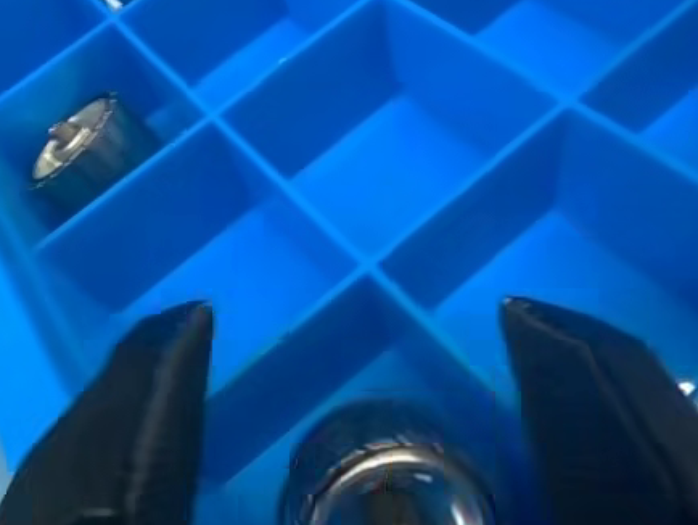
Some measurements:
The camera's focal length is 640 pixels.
Operator: Say whether the point at 441,218 is located less than 7.2 cm from the camera that shot this. Yes or no?
Robot: No.
Operator: what's the real distance the point at 438,66 to the point at 227,208
I need it in centimeters.
Robot: 6.4 cm.
Operator: If you measured straight from the point at 441,218 to the point at 272,229 with a ruler, what would you get? I need it in centimeters.
Robot: 5.5 cm.
Operator: From where this photo was taken, how far away is the point at 438,66? I need it in centimeters.
Robot: 15.5 cm.
Operator: For this image, determine the depth of the point at 227,208. I need it in centimeters.
Robot: 16.5 cm.
Operator: Which lies at the greater depth: the point at 356,384 or the point at 261,142?
Robot: The point at 261,142.
Operator: What's the depth to the point at 454,298? I need it in centimeters.
Robot: 14.4 cm.
